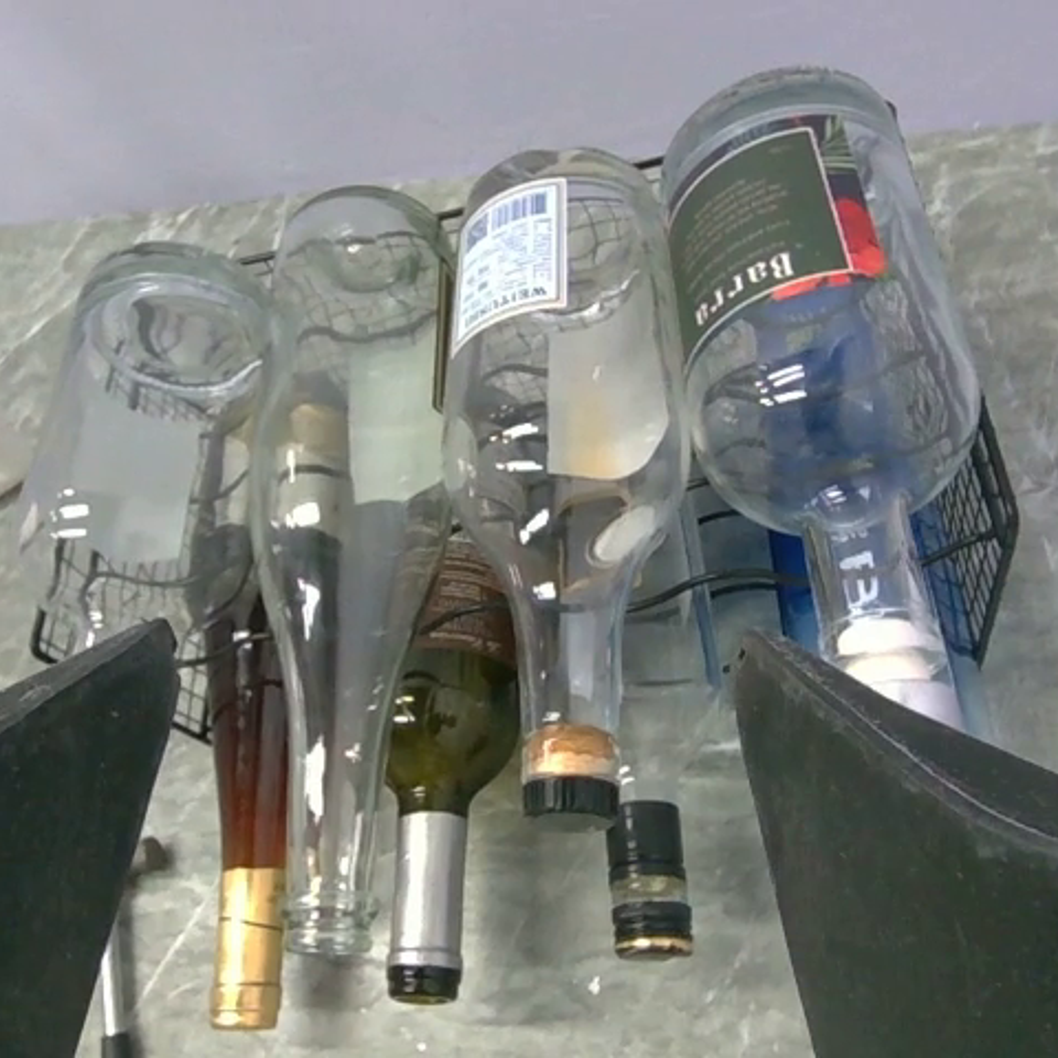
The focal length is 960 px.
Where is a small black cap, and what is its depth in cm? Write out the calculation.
Position in the image: (649, 860)
Edges: (644, 800), (654, 958)
Size in the image = √((654 - 644)² + (958 - 800)²) = 158 px
True size ≈ 5.5 cm
Distance from the camera = focal length · true size / size in the image = 960 · 5.5 / 158 = 33.4 cm
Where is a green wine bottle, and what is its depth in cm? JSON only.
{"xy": [439, 739], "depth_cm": 40.2}
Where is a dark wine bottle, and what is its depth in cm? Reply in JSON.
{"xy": [245, 838], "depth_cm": 42.3}
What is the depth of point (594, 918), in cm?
41.4
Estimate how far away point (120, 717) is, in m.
0.126
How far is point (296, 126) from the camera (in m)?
0.671
